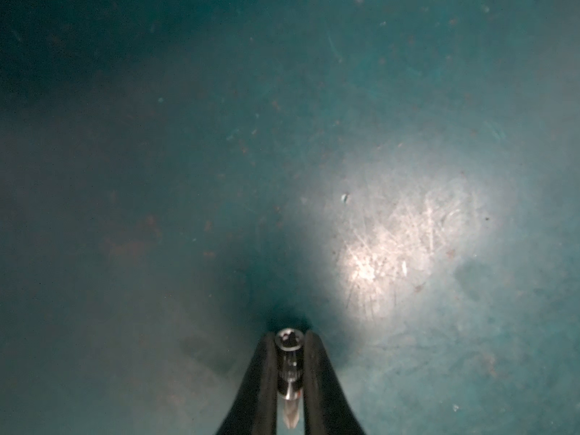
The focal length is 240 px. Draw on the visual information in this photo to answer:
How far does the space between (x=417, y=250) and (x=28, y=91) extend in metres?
0.142

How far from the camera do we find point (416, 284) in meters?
0.093

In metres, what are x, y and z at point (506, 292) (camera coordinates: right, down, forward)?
(0.085, 0.028, 0.095)

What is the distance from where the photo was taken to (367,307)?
9.4 cm

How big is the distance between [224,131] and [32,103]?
0.062 m

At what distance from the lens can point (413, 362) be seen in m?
0.099

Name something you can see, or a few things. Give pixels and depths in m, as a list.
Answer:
- desktop (173, 151): 0.083 m

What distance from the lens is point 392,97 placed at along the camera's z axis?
0.268ft

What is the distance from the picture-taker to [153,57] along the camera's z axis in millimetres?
78

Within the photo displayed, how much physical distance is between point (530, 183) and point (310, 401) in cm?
10.3

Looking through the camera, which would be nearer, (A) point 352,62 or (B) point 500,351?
(A) point 352,62

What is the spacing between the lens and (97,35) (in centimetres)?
7.7

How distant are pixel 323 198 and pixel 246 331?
5.6 cm

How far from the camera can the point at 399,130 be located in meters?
0.084

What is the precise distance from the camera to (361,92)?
8.1 centimetres

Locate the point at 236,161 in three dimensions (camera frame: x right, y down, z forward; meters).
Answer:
(-0.018, -0.018, 0.084)
